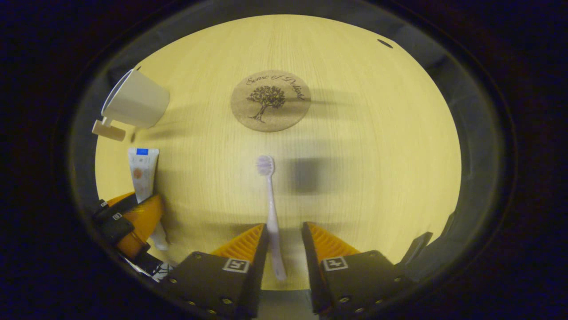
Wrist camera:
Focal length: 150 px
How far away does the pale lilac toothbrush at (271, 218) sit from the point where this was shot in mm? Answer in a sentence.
Looking through the camera, the pale lilac toothbrush at (271, 218) is about 148 mm away.
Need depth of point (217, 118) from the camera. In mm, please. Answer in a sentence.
The depth at point (217, 118) is 157 mm.
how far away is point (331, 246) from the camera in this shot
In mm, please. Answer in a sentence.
From where the picture was taken, point (331, 246) is about 91 mm away.
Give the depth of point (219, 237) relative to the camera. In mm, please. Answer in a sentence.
The depth at point (219, 237) is 148 mm.
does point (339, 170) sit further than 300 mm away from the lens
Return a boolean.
false
